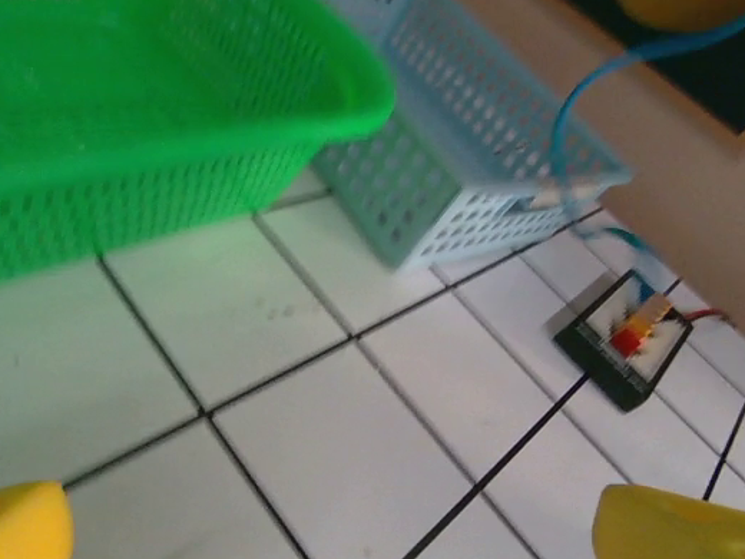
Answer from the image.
> Which way across the photo must the green basket located at (69,108) be dragged so that it reaches the light blue basket located at (450,184)? Answer right or left. Format: JSON
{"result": "right"}
> Should the gripper move down or up in the image to stay away from the green basket located at (69,108)? Format: JSON
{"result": "down"}
